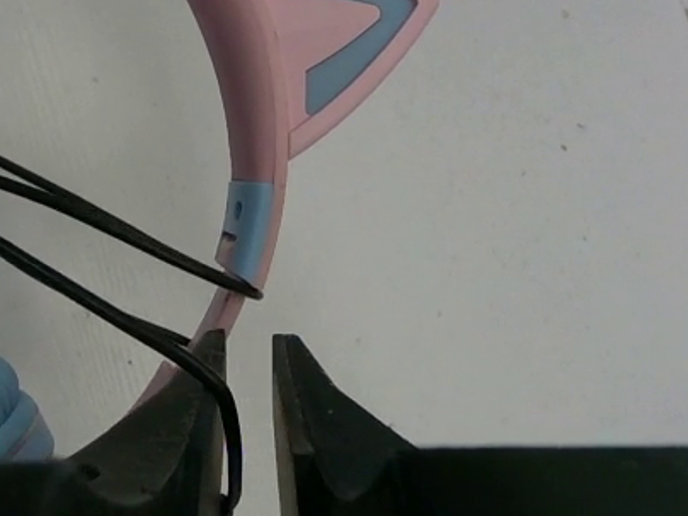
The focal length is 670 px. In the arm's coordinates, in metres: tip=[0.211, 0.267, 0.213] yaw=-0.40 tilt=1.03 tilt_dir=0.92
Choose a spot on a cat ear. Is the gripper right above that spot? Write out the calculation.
Cat ear: pixel (351, 14)
Where the gripper would land: (87, 341)
Gap right in the picture: about 0.019 m
Gap up in the picture: about 0.074 m
Picture right, in the arm's axes = (cos(yaw), sin(yaw)) = (cos(-0.40), sin(-0.40)) = (0.921, -0.389)
Picture up, in the arm's axes = (-sin(yaw), cos(yaw)) = (0.389, 0.921)
Move = gap right * picture right + gap up * picture up = 0.019 * (0.921, -0.389) + 0.074 * (0.389, 0.921) = (0.046, 0.061) m
Goal = tip + move = (0.211, 0.267) + (0.046, 0.061) = (0.257, 0.328) m
Length of the move = sqrt(0.046^2 + 0.061^2) = 0.076 m
Lined up (within 0.02 m)? 0.076 >= 0.02, so no
